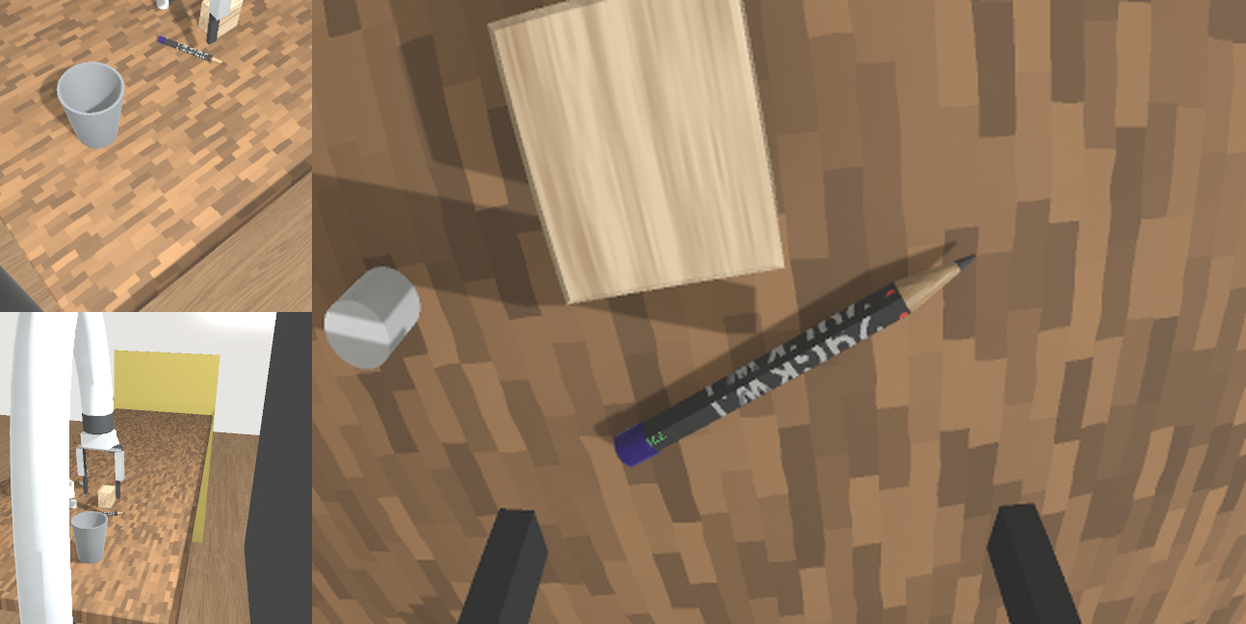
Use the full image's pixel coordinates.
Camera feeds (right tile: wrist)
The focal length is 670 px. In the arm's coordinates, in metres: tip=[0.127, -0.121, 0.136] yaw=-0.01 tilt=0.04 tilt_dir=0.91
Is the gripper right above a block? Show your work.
Block: pixel (643, 135)
Spot straight below the gripper: (761, 381)
Gap right in the image ≈ -0.017 m
Gap up in the image ≈ 0.066 m
Image right, in the arm's axes = (cos(yaw), sin(yaw)) = (cos(-0.01), sin(-0.01)) = (1.000, -0.010)
Image up, in the arm's axes = (-sin(yaw), cos(yaw)) = (0.010, 1.000)
Move = gap right × image right + gap up × image up = -0.017 × (1.000, -0.010) + 0.066 × (0.010, 1.000) = (-0.016, 0.066) m
New position = tip + move = (0.127, -0.121) + (-0.016, 0.066) = (0.111, -0.055) m
Distance to move = √((-0.016)² + 0.066²) = 0.068 m
Lined up (within 0.02 m)? 0.068 ≥ 0.02, so no
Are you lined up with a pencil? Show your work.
Pencil: pixel (785, 362)
Spot straight below the gripper: (761, 381)
Gap right in the image ≈ 0.005 m
Gap up in the image ≈ 0.004 m
Image right, in the arm's axes = (cos(yaw), sin(yaw)) = (cos(-0.01), sin(-0.01)) = (1.000, -0.010)
Image up, in the arm's axes = (-sin(yaw), cos(yaw)) = (0.010, 1.000)
Move = gap right × image right + gap up × image up = 0.005 × (1.000, -0.010) + 0.004 × (0.010, 1.000) = (0.005, 0.004) m
New position = tip + move = (0.127, -0.121) + (0.005, 0.004) = (0.132, -0.117) m
Distance to move = √(0.005² + 0.004²) = 0.006 m
Lined up (within 0.02 m)? 0.006 < 0.02, so yes
